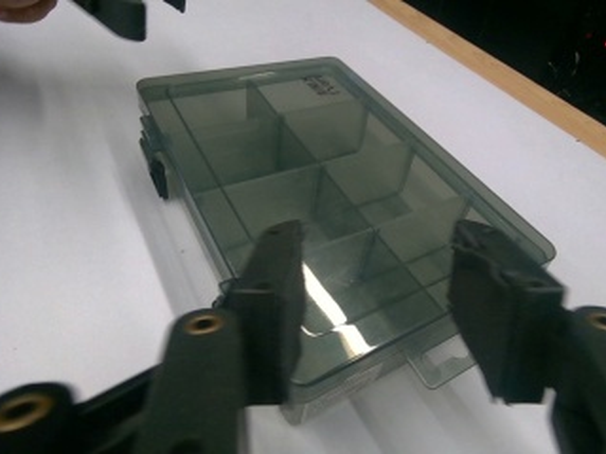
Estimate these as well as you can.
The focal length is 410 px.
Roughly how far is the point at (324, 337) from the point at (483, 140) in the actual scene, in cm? About 24.8 centimeters apart.
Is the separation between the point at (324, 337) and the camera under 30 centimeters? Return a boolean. True
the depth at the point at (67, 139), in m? 0.273 meters, roughly.
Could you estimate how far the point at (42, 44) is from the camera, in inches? Around 13.9 inches.
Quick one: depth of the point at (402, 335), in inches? About 5.6 inches from the camera.
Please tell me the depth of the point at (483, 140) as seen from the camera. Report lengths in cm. Roughly 31.6 centimeters.
